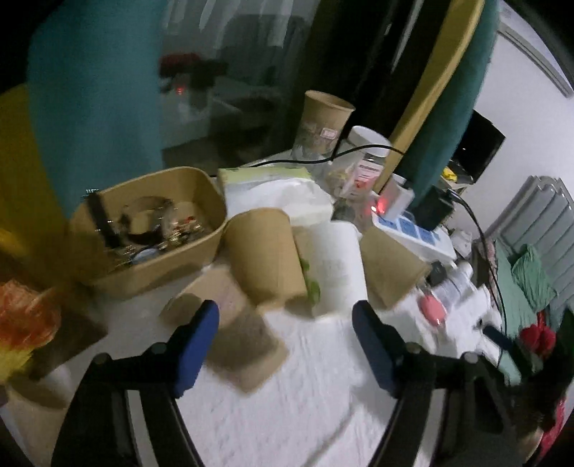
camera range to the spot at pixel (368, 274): 241 millimeters
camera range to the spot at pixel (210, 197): 234 millimeters
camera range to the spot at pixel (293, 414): 157 millimeters
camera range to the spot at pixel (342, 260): 205 millimeters
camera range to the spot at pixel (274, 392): 168 millimeters
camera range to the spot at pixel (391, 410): 169 millimeters
